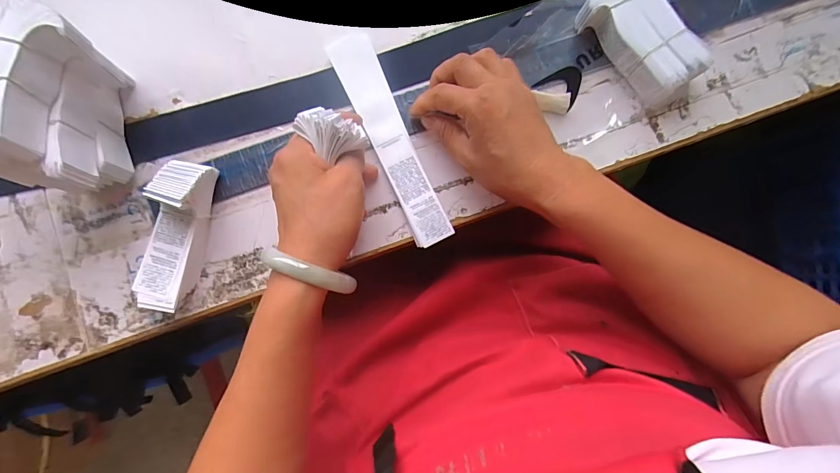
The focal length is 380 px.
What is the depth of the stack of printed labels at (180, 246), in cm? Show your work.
Edge pixels: (184, 161), (157, 311)
Real span ≈ 12.6 cm
Apparent span = √((184 - 157)² + (311 - 161)²) = 152 px
Distance from the camera = focal length · real span / apparent span = 380 · 12.6 / 152 = 31.5 cm
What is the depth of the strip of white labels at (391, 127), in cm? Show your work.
Edge pixels: (343, 36), (439, 241)
Real span ≈ 20.4 cm
Apparent span = √((439 - 343)² + (241 - 36)²) = 226 px
Distance from the camera = focal length · real span / apparent span = 380 · 20.4 / 226 = 34.3 cm
